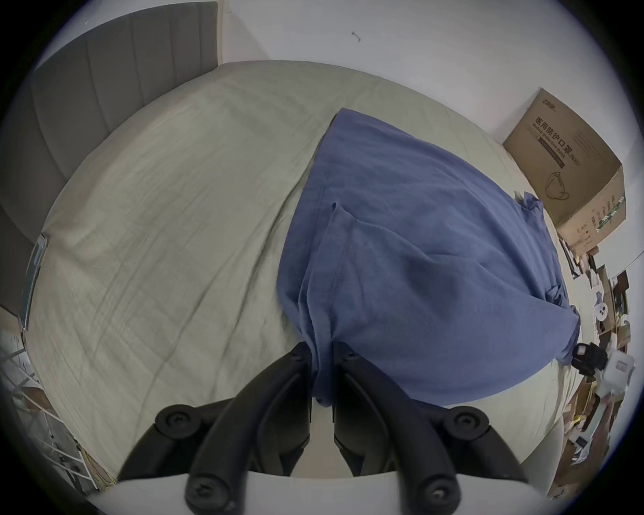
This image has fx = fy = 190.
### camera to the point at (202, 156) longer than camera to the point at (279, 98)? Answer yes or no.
No.

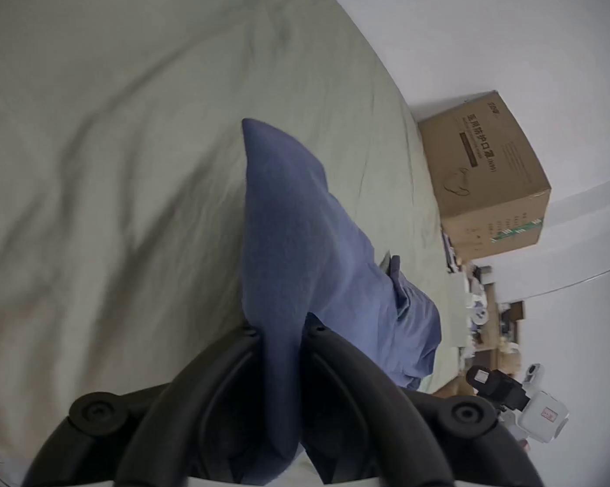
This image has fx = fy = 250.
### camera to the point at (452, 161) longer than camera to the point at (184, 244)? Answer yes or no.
Yes.

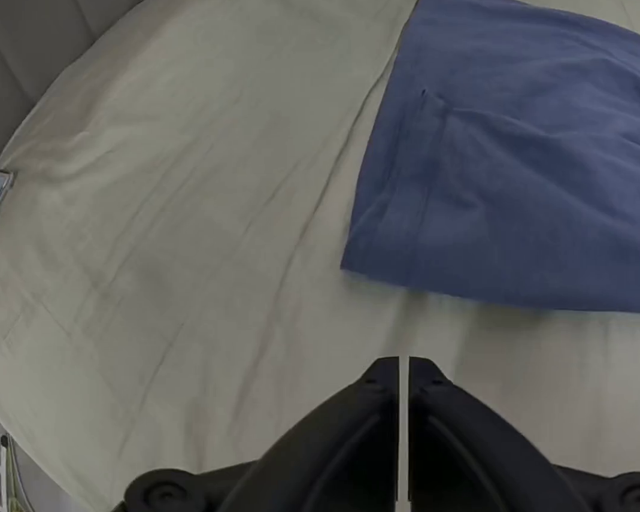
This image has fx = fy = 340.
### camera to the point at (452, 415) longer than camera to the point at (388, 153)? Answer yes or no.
No.

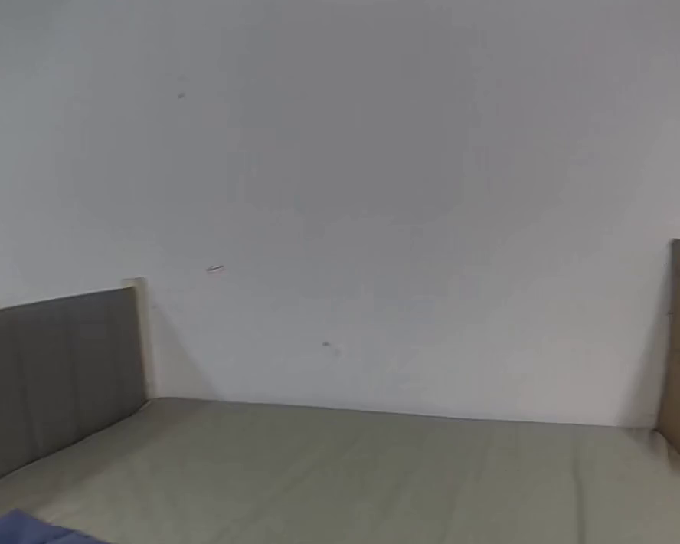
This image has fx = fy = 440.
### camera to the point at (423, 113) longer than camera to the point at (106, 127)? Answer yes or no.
No.

